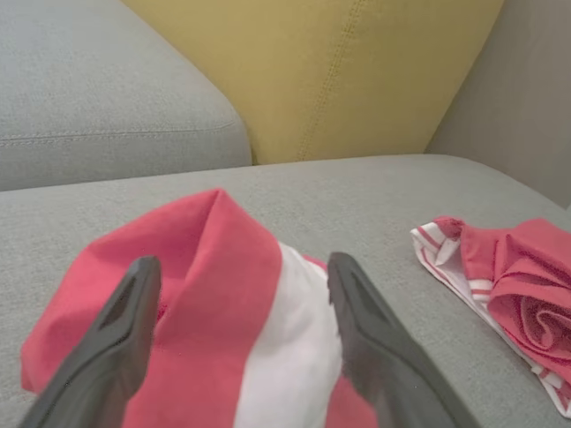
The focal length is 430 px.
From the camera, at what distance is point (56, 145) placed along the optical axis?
0.433m

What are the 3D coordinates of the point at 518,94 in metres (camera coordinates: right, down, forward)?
(0.346, -0.177, 0.681)

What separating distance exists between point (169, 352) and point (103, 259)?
4.5 cm

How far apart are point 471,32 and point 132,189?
538 mm

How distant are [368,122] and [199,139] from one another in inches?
9.50

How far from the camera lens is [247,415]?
0.111 metres

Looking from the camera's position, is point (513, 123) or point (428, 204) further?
point (513, 123)

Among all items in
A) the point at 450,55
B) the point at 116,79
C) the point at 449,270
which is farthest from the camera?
the point at 450,55

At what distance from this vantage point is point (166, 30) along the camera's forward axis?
32.82 inches

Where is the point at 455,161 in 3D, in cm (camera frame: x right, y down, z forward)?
(24.0, -7.5, 64.1)

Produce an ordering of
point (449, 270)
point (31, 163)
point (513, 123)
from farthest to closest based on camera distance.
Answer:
1. point (513, 123)
2. point (31, 163)
3. point (449, 270)

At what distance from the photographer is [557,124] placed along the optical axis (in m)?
0.651

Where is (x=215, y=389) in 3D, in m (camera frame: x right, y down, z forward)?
(-0.018, 0.047, 0.111)

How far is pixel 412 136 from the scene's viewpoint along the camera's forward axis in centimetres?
71.4

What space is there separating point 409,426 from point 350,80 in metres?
0.542

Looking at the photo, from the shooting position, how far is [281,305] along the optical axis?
12.3 cm

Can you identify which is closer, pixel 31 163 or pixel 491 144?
pixel 31 163

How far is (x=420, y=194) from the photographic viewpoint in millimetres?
463

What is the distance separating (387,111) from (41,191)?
1.569 ft

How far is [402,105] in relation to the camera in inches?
25.42

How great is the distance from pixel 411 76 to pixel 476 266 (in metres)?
0.378

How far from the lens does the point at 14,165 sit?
40.9 cm

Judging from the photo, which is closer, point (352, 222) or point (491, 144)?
point (352, 222)
